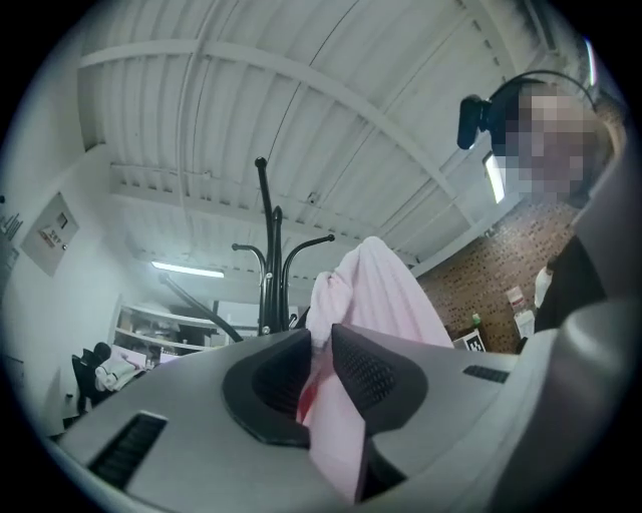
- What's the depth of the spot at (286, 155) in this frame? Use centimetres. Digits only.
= 122.5
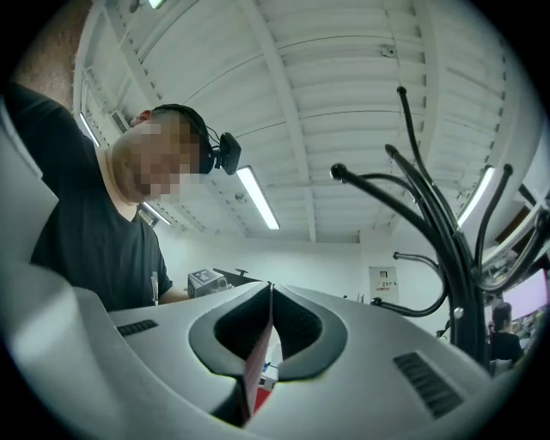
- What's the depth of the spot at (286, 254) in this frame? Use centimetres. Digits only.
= 251.0
